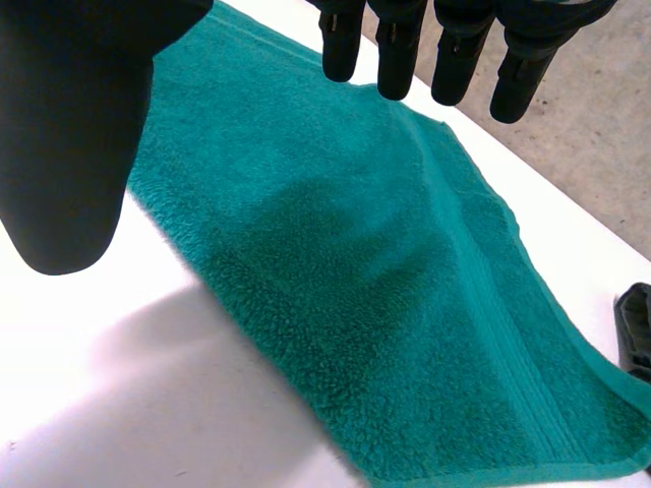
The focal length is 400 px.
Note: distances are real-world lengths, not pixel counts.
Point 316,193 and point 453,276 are 100 mm apart.
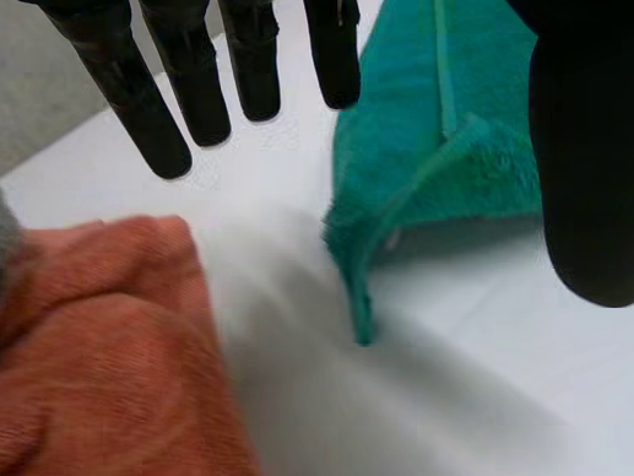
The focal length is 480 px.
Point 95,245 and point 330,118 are 185 mm apart.
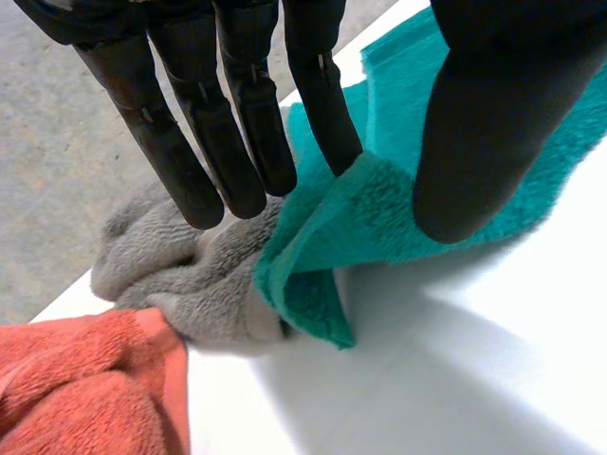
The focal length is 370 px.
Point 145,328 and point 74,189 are 426 mm apart.
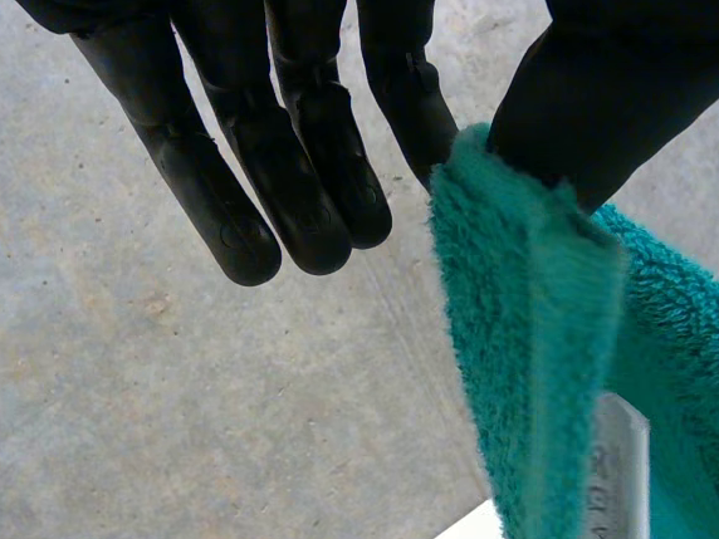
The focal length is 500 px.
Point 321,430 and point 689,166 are 708 mm apart.
